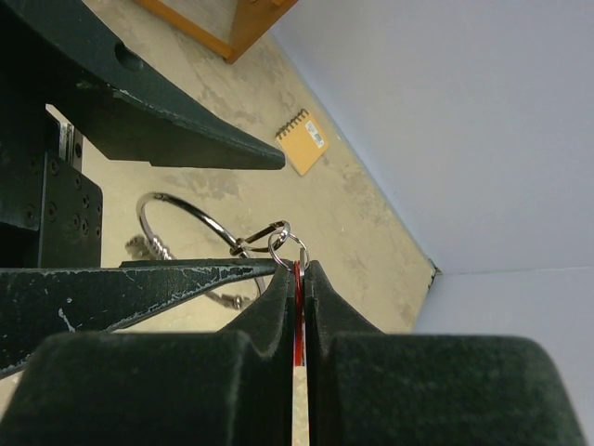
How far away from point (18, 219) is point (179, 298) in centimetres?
4.8

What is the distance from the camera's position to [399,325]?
772 millimetres

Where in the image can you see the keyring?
(190, 206)

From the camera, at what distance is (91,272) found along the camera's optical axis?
9.0 cm

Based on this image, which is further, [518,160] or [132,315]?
[518,160]

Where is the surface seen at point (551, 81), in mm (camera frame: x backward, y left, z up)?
(-521, -360, 212)

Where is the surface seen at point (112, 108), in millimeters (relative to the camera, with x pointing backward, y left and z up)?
(-110, 58, 36)

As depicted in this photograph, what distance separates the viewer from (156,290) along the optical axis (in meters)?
0.107

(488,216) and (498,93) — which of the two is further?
(488,216)

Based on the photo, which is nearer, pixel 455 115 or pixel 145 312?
pixel 145 312

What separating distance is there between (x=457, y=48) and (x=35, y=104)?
0.597 metres

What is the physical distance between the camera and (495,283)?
0.809 m

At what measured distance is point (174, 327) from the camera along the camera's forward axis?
1.540ft

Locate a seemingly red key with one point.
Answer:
(298,302)

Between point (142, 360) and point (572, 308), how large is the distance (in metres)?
0.822

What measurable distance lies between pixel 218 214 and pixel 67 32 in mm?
450

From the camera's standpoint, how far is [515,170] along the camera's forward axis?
64.2cm

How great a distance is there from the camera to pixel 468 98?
1.957 feet

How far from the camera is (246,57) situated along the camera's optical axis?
60.9 centimetres
